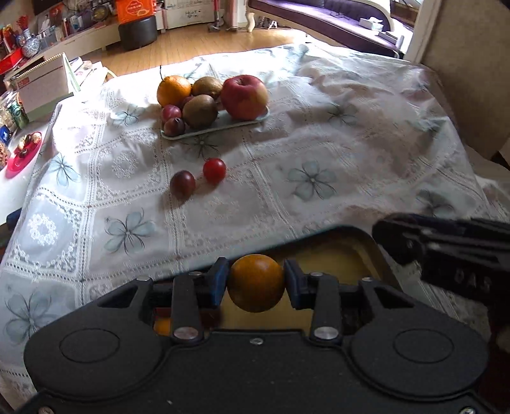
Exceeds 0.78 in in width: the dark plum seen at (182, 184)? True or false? True.
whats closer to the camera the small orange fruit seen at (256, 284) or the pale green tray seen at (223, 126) the small orange fruit
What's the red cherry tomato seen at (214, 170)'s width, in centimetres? Probably around 3.5 cm.
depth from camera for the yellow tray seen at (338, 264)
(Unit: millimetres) 263 mm.
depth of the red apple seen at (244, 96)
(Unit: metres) It's about 0.340 m away.
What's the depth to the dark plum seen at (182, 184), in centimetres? About 31.5 cm from the camera.
